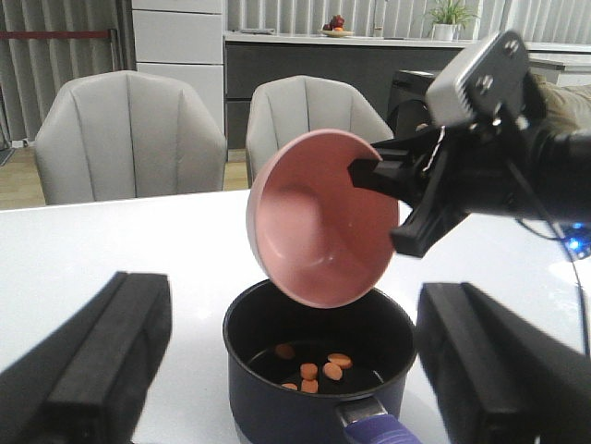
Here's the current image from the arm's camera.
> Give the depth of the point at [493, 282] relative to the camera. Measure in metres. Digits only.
0.649
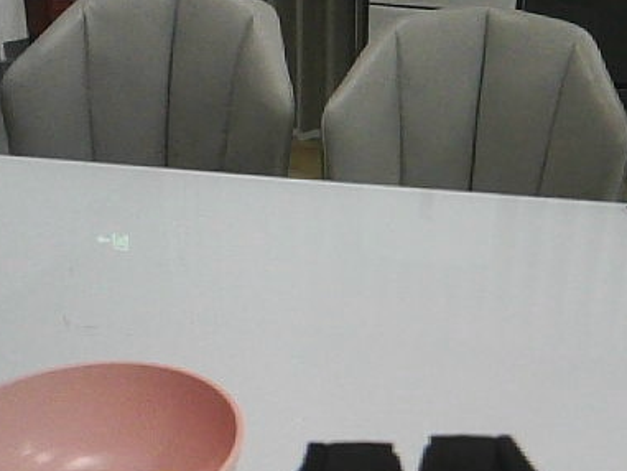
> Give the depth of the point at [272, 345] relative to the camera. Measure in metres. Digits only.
0.556
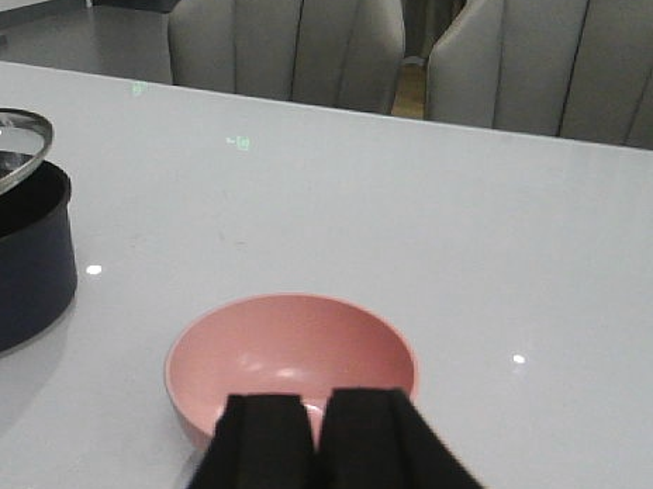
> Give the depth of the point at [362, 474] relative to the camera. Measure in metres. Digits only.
0.087
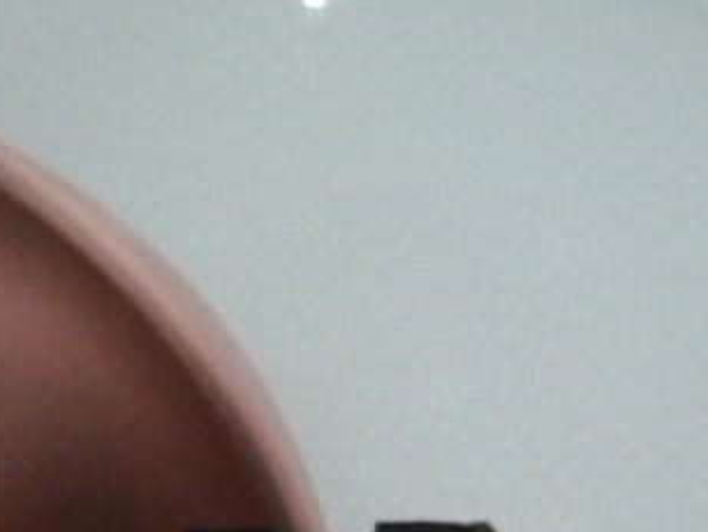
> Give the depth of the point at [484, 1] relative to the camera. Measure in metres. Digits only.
0.624
